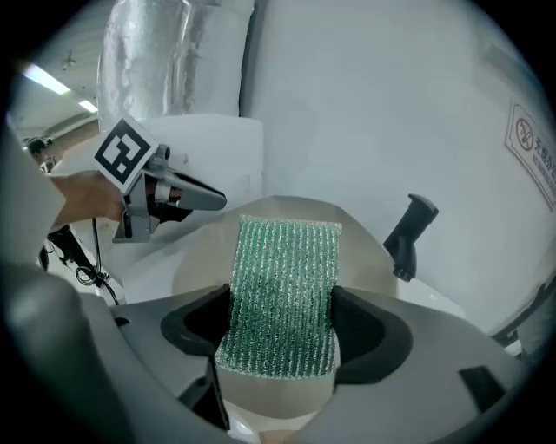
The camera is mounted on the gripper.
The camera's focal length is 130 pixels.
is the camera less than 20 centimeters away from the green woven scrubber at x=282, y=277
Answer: Yes.
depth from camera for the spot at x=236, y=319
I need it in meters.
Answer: Roughly 0.07 meters.
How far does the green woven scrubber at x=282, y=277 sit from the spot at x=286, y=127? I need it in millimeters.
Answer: Roughly 377 millimeters.
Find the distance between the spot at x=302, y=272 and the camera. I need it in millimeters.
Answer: Roughly 85 millimeters.
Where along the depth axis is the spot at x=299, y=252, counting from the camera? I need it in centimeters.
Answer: Roughly 9 centimeters.
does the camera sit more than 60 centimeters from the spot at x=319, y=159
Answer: No.
